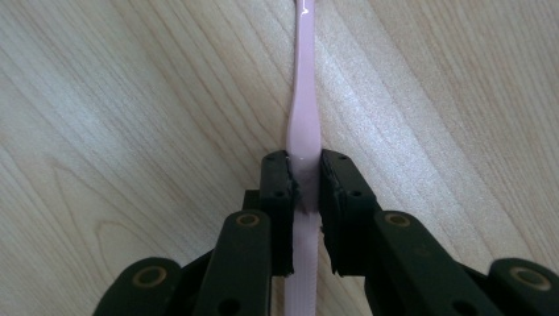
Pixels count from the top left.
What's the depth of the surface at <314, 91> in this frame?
4.1 in
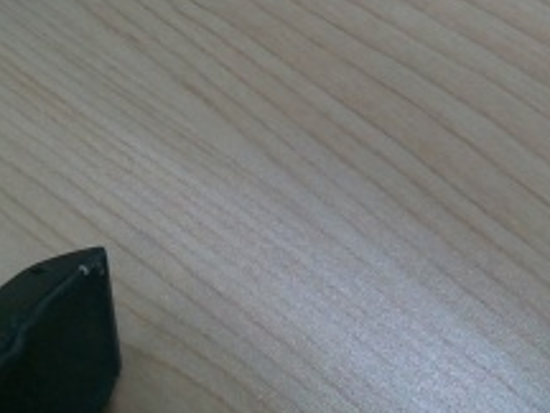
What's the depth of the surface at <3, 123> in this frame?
5.1 in
